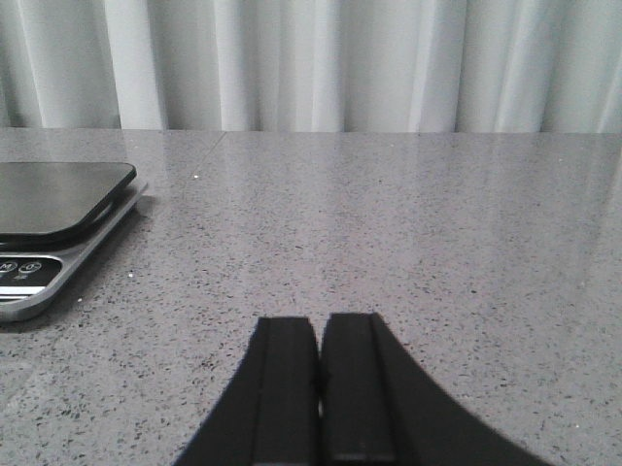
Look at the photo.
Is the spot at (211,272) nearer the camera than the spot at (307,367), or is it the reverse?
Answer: the spot at (307,367)
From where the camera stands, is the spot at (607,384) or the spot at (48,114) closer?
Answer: the spot at (607,384)
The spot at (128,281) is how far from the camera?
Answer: ~317 millimetres
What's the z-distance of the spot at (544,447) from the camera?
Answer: ~203 millimetres
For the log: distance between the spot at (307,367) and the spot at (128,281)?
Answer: ~260 millimetres
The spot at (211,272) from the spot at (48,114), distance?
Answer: ~520 millimetres
